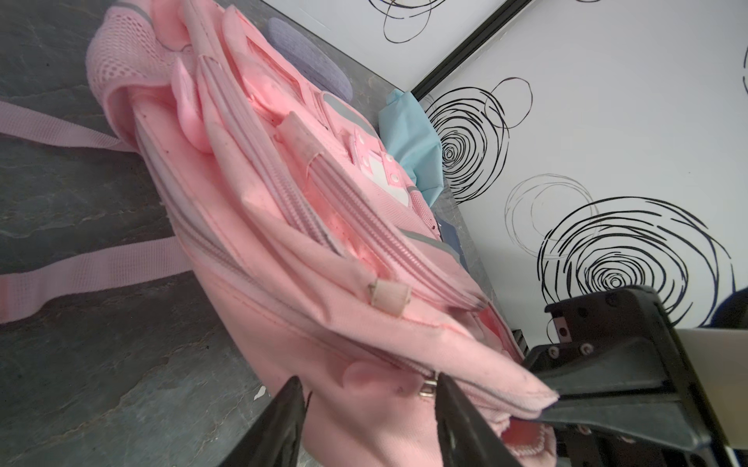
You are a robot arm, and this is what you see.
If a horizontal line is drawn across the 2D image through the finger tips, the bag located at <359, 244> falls above it.
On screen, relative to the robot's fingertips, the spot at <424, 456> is lower.
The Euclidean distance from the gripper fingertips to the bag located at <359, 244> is 6 cm.
